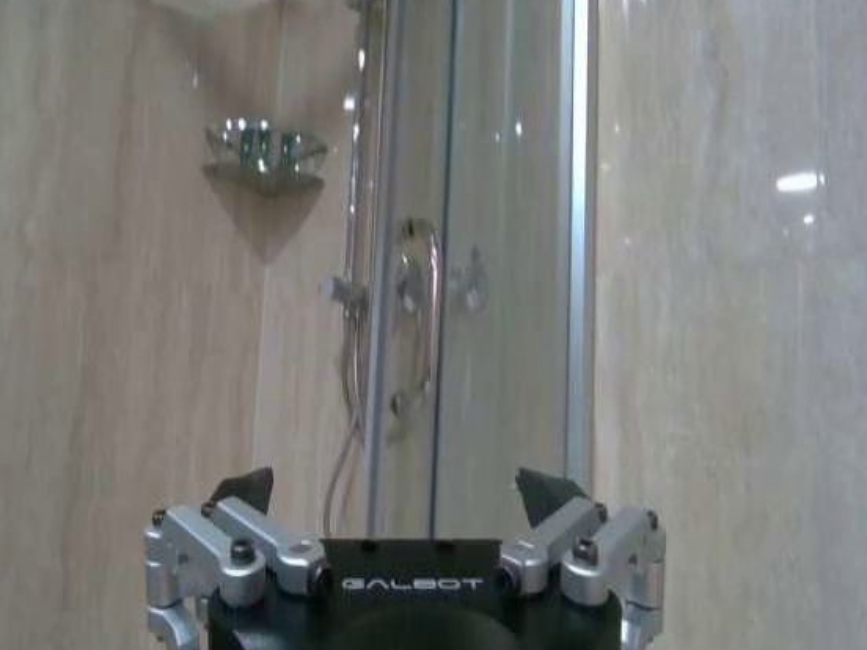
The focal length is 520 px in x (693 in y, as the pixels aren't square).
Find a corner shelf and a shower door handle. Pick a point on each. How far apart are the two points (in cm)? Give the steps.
Corner shelf: pixel (266, 154), depth: about 130.6 cm
Shower door handle: pixel (415, 308), depth: about 54.4 cm
Offset in the image plane: about 43.5 cm
Depth offset = 130.6 - 54.4 = 76.2 cm
Straight-line distance = sqrt(offset in the image plane^2 + depth offset^2) = sqrt(43.5^2 + 76.2^2) = 87.7 cm
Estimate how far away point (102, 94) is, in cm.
111.0
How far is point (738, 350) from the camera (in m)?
0.682
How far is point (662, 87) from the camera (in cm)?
78.0
